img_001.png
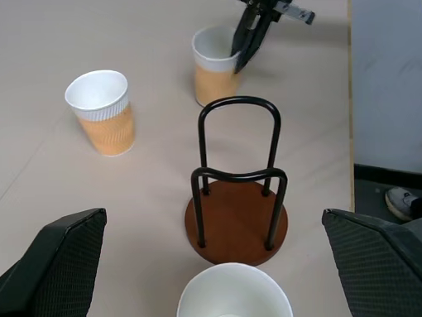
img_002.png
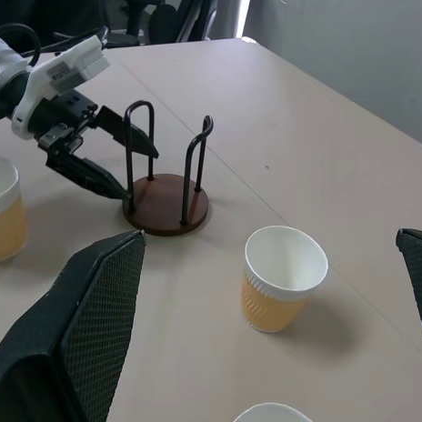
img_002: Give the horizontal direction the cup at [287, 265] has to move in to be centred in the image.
left
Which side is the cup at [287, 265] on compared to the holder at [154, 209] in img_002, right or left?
right
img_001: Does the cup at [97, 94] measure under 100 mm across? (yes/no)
yes
